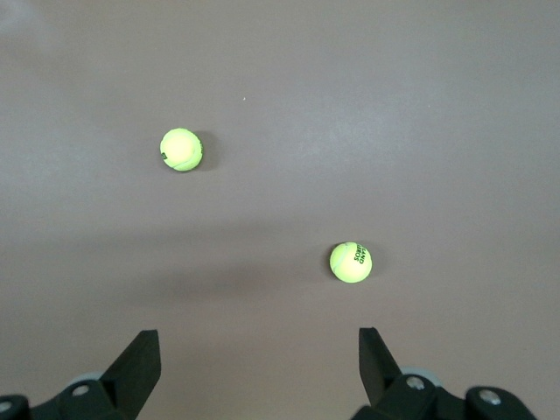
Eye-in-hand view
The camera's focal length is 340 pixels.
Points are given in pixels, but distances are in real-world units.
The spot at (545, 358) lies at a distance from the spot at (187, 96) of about 79.3 centimeters.
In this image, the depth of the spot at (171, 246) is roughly 60.3 centimeters.
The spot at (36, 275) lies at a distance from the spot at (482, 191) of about 81.1 centimeters.
